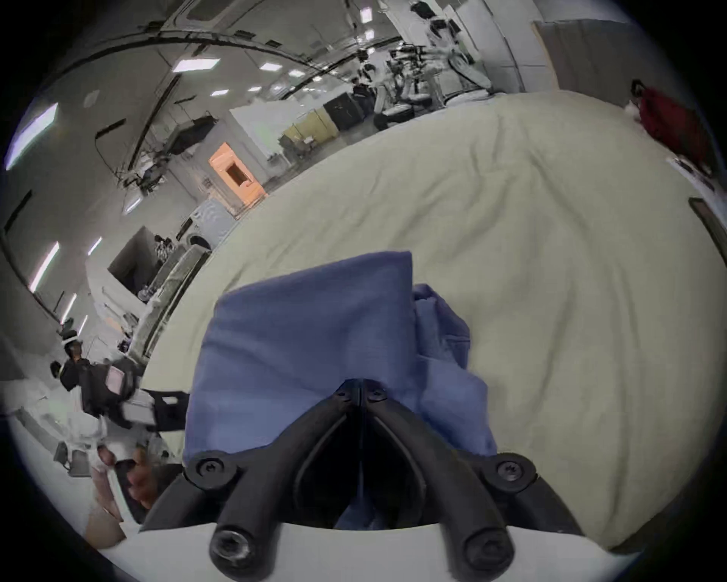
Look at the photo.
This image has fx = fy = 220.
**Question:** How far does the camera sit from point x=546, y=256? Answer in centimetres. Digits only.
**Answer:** 11.9

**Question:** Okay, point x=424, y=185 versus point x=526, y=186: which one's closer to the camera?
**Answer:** point x=526, y=186

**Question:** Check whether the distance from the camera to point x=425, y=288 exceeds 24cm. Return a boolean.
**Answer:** false

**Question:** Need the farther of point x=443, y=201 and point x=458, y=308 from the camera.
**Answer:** point x=443, y=201

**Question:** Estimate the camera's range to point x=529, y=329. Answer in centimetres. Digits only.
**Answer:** 10.1

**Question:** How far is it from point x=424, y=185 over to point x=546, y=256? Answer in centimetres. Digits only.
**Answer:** 19.0

